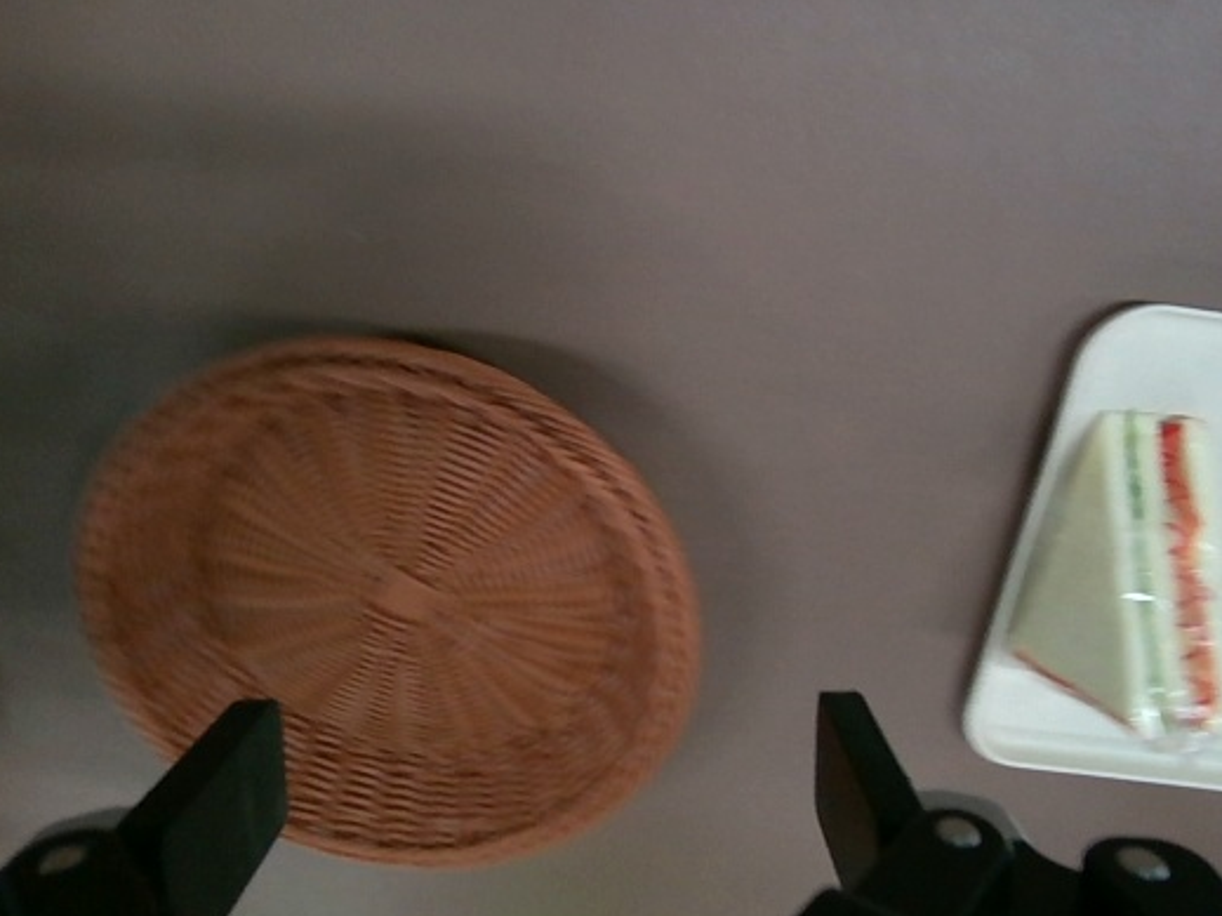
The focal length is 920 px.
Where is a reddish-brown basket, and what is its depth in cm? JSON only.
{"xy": [382, 596], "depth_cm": 46.6}
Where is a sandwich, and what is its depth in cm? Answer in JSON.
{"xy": [1140, 575], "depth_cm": 39.3}
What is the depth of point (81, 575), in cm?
42.4
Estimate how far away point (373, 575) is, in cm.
46.1
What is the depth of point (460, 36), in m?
0.382
